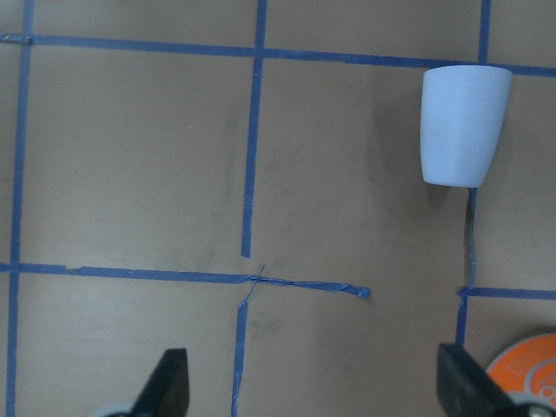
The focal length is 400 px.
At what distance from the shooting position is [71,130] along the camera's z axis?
0.421 meters

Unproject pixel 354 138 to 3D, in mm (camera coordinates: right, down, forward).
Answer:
(79, -75, 426)

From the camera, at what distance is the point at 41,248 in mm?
424

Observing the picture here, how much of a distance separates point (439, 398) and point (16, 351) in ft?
1.468

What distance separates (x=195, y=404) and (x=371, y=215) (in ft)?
0.908

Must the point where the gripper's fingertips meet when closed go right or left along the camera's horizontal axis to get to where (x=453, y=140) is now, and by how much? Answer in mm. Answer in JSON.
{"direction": "right", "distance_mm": 148}

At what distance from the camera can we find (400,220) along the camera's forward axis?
16.91 inches

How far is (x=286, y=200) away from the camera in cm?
42.6

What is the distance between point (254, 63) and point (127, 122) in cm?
14.7

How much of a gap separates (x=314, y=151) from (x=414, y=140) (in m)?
0.108

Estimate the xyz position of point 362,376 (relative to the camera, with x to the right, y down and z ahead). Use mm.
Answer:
(90, 179, 433)

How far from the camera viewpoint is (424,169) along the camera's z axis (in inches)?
15.65

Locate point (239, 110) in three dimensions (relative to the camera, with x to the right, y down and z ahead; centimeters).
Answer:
(-4.2, -10.4, 42.3)

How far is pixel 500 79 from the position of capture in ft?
1.179

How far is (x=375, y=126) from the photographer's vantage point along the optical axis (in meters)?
0.426

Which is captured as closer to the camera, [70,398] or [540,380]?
[540,380]

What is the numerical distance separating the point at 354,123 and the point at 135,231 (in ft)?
0.841

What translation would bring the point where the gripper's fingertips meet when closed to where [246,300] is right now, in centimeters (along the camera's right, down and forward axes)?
(-4.7, 3.8, 26.9)

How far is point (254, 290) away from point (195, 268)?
0.217 ft

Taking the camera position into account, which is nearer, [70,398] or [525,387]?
[525,387]

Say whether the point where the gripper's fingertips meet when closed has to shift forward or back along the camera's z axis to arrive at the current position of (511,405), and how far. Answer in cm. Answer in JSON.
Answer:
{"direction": "back", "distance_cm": 5.1}

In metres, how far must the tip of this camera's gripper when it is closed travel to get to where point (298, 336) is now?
0.281

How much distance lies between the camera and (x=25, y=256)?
42.4 cm

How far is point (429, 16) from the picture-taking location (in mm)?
423
